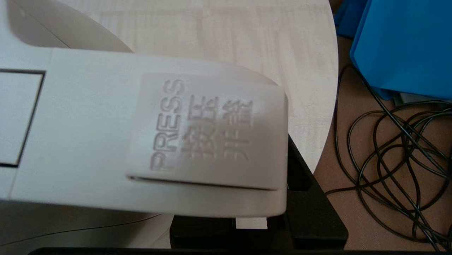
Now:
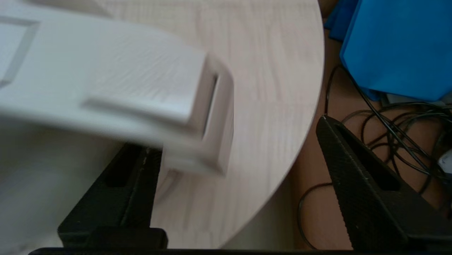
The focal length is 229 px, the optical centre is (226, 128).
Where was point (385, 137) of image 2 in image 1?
[399, 138]
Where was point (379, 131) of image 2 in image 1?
[393, 132]
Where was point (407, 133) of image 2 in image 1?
[423, 133]
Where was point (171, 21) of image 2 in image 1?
[171, 32]
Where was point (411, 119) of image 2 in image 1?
[426, 119]
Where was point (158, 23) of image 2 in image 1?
[157, 35]
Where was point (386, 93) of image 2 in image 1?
[399, 92]
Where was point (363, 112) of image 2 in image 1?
[375, 112]
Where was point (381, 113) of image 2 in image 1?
[394, 113]
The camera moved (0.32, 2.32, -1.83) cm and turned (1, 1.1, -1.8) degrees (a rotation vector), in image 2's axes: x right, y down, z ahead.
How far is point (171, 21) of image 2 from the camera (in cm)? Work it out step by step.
In image 1: (171, 32)
Lens distortion: small
Corrected for the turn = (171, 32) rotated by (-1, -1.1, 1.8) degrees = (170, 34)
Disparity in y = 34 − 21 = 13 px
Pixels from centre = 34 − 128 = -94 px
Depth = (focal length × move down − pixels from centre × move ahead) / disparity = (229 × 2.32 − (-94) × (-1.83)) / 13 = (531.28 − 172.02) / 13 = 359.26 / 13 = 27.6 cm
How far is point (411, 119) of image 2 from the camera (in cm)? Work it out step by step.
In image 1: (426, 119)
Lens distortion: small
Corrected for the turn = (426, 119) rotated by (-1, -1.1, 1.8) degrees = (418, 129)
Disparity in y = 129 − 119 = 10 px
Pixels from centre = 129 − 128 = 1 px
Depth = (focal length × move down − pixels from centre × move ahead) / disparity = (229 × 2.32 − 1 × (-1.83)) / 10 = (531.28 − (-1.83)) / 10 = 533.11 / 10 = 53.3 cm
